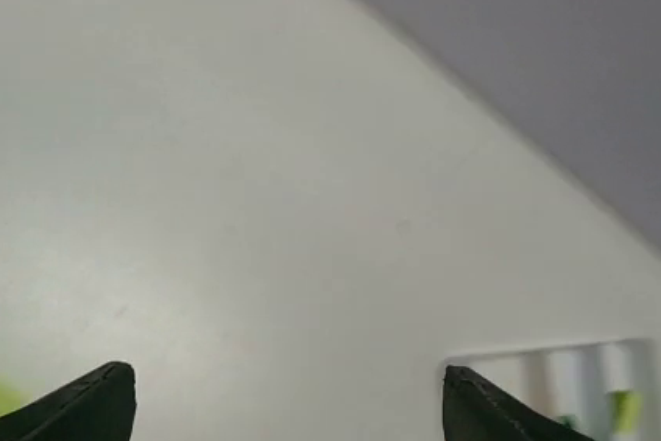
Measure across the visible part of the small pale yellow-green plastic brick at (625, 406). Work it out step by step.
Actual size ≈ 4.5 cm
Endpoints: (625, 390), (625, 432)
Size in the image = 432 - 390 = 42 px
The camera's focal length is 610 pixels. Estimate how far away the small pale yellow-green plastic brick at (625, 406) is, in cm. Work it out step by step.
Depth = focal length · actual size / size in the image = 610 · 4.5 / 42 = 65.4 cm
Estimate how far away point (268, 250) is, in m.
0.48
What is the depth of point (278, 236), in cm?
48.8
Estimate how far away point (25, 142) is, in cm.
40.8
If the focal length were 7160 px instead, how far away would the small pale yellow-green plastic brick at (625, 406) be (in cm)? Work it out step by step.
Depth = focal length · actual size / size in the image = 7160 · 4.5 / 42 = 767.1 cm
